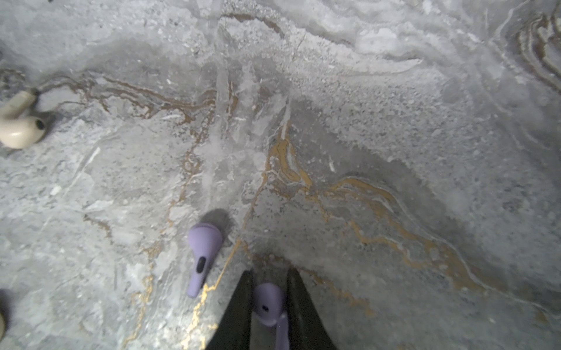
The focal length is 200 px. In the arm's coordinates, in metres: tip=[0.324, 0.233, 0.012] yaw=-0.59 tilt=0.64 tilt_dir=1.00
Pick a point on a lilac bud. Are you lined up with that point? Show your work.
Lilac bud: at (269, 302)
Going straight down, the gripper lands at: (273, 282)
Gap right in the picture ≈ -0.002 m
Gap up in the picture ≈ -0.005 m
Picture right, in the arm's axes = (cos(yaw), sin(yaw)) = (cos(-0.59), sin(-0.59)) = (0.831, -0.556)
Picture up, in the arm's axes = (-sin(yaw), cos(yaw)) = (0.556, 0.831)
Move = gap right · picture right + gap up · picture up = -0.002 · (0.831, -0.556) + (-0.005) · (0.556, 0.831) = (-0.004, -0.003) m
Goal = tip + move = (0.324, 0.233) + (-0.004, -0.003) = (0.320, 0.230) m
Length of the move = √((-0.004)² + (-0.003)²) = 0.005 m
Lined up (within 0.02 m)? 0.005 < 0.02, so yes
